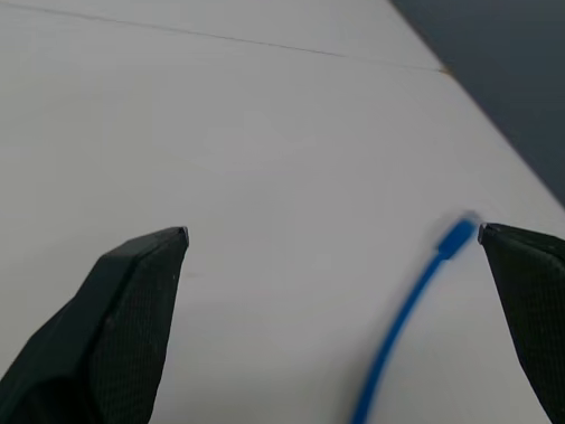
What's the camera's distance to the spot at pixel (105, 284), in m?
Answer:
around 0.070 m
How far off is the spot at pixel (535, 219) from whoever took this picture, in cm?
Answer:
around 32.6 cm
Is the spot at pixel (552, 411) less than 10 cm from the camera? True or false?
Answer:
true
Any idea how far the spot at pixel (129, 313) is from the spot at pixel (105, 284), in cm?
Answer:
around 0.6 cm
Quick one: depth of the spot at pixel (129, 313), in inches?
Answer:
around 2.7 in
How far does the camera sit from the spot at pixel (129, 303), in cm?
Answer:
around 6.9 cm
